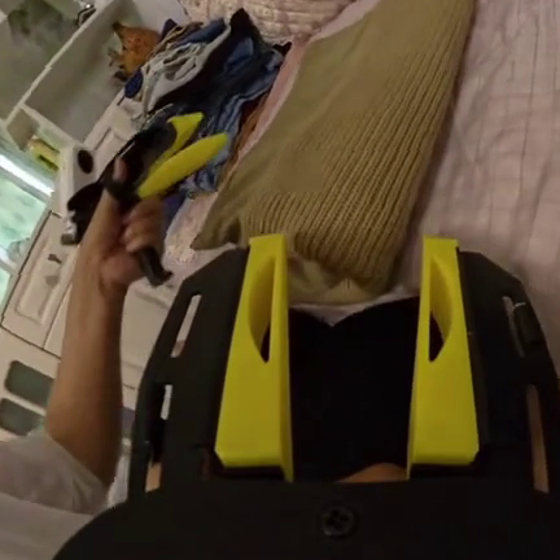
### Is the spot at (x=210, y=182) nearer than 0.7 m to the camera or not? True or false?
False

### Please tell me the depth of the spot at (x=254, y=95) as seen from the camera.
About 1.3 m.

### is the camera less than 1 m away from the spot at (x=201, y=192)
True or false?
False

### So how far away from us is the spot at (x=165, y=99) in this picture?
Maybe 1.3 m.

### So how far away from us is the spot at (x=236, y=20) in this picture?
About 1.3 m from the camera.

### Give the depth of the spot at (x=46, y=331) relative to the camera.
Around 2.1 m.

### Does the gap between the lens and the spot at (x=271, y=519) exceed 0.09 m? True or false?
False

